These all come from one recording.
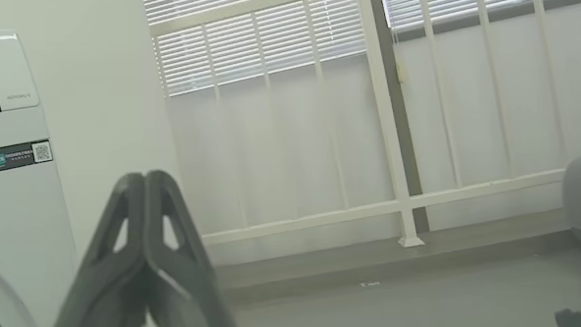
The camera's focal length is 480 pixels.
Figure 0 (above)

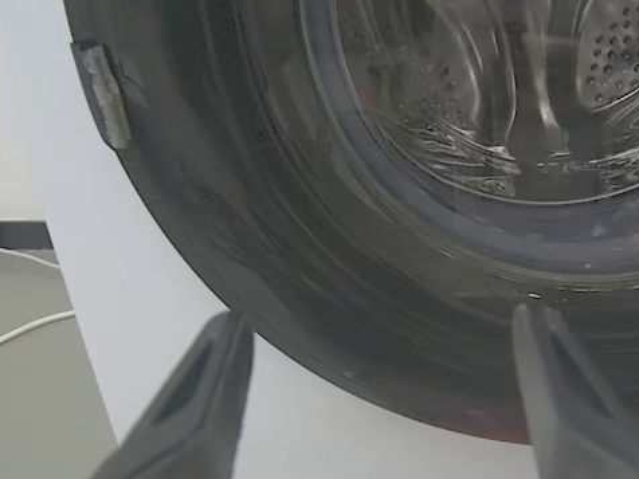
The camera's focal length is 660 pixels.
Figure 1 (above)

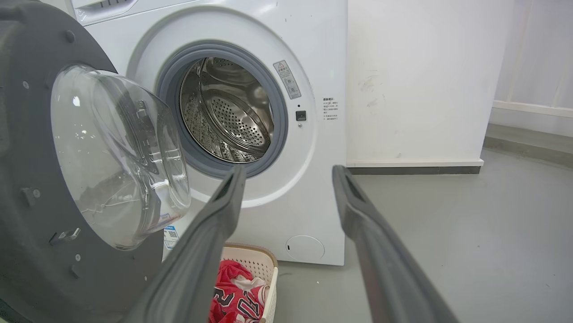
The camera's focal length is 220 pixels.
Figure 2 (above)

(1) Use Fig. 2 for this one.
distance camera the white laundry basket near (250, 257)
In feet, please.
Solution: About 2.0 feet
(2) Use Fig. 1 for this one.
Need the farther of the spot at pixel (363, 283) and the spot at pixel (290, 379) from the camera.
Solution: The spot at pixel (290, 379)
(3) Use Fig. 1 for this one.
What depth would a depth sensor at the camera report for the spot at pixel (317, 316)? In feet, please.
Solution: About 1.2 feet
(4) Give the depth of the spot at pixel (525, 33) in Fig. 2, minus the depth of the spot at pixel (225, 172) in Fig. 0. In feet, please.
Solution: -3.1 feet
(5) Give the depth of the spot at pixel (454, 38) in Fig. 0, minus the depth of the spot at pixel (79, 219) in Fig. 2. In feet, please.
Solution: 5.6 feet
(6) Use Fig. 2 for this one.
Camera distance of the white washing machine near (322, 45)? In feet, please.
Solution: About 1.3 feet
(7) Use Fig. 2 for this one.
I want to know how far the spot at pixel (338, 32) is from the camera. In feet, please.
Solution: About 1.3 feet
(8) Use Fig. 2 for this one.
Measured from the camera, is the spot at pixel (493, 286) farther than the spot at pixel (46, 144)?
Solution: Yes
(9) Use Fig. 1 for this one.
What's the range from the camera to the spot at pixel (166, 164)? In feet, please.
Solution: About 1.1 feet
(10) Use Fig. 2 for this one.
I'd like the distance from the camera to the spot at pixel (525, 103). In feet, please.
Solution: About 3.8 feet
